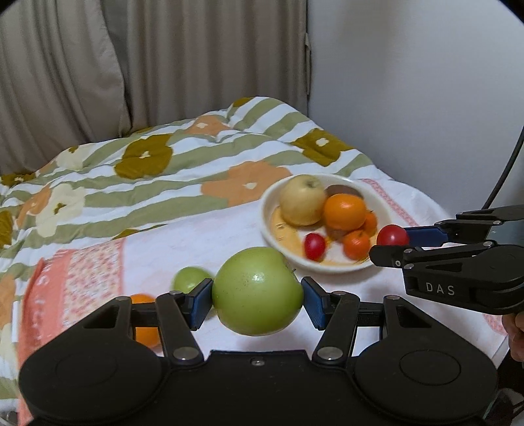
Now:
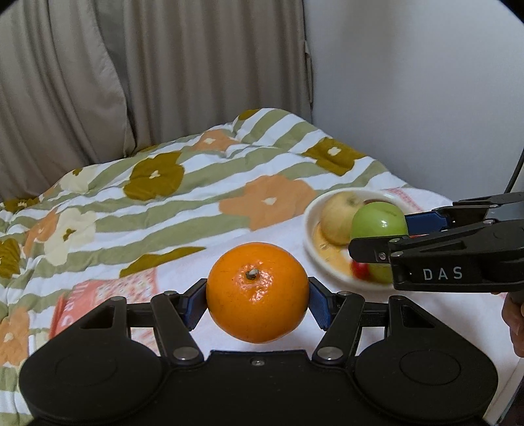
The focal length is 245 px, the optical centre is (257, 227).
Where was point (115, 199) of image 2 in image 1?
[105, 176]
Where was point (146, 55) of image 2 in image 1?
[147, 40]
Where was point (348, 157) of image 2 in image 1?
[335, 148]
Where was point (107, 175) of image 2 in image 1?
[101, 153]
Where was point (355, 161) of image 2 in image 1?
[342, 152]
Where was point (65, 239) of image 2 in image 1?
[55, 213]
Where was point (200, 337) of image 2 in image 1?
hidden
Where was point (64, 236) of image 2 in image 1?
[55, 210]
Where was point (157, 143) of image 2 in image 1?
[153, 125]
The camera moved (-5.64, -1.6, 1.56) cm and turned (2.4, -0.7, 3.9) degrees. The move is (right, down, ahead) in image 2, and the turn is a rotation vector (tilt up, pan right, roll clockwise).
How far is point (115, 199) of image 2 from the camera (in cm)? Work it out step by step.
In image 1: (105, 176)
Lens distortion: too large to triangulate
Depth ≈ 79.9 cm
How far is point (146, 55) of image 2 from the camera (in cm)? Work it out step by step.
In image 1: (147, 40)
Lens distortion: too large to triangulate
Depth ≈ 86.9 cm
